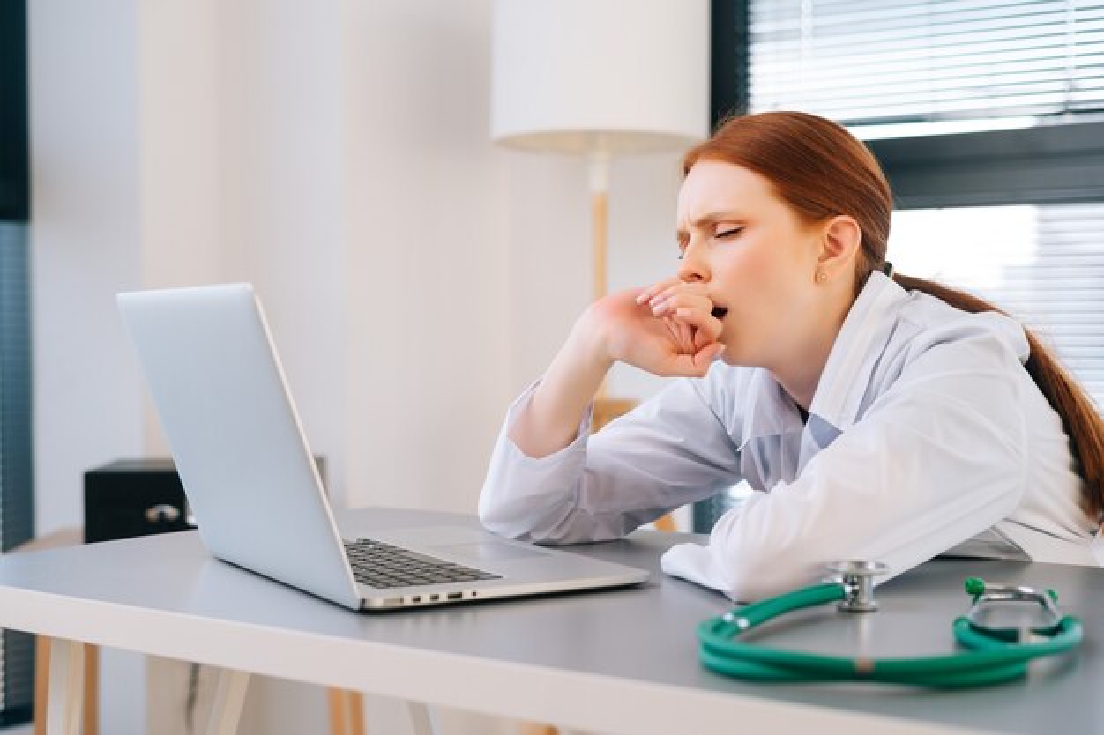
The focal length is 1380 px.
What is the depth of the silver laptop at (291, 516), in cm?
102.6
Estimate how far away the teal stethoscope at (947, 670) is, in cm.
75.9
